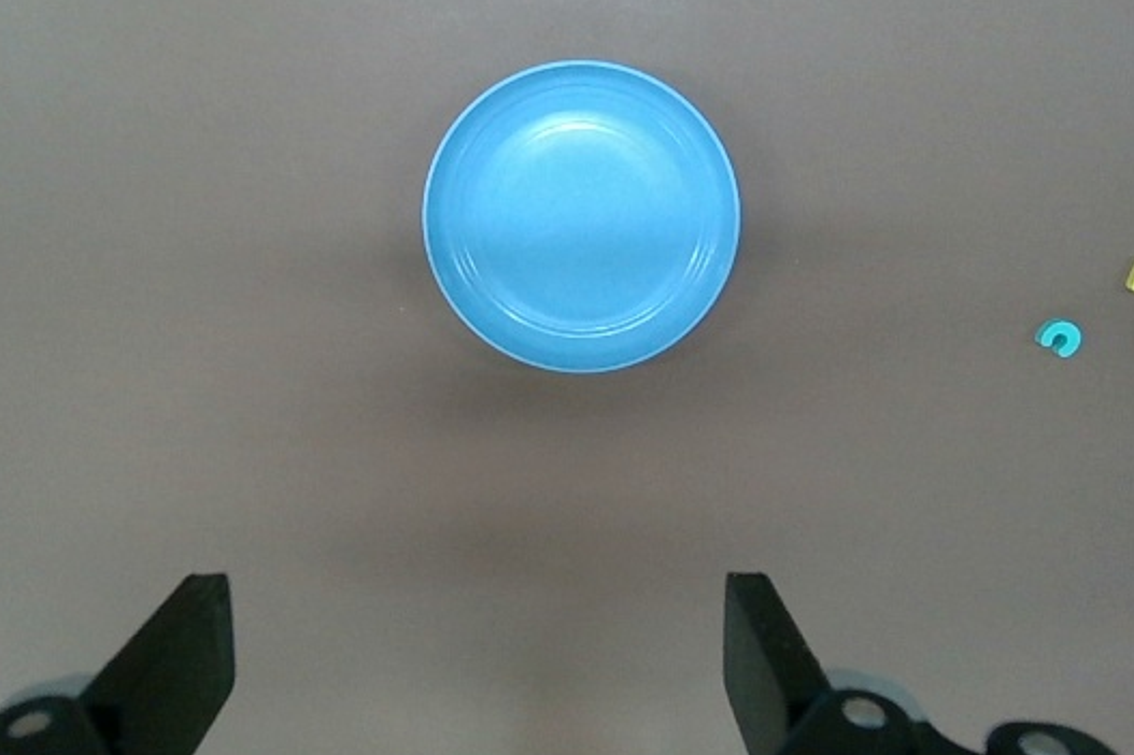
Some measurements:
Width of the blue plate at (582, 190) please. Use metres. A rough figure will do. Roughly 0.20 m.
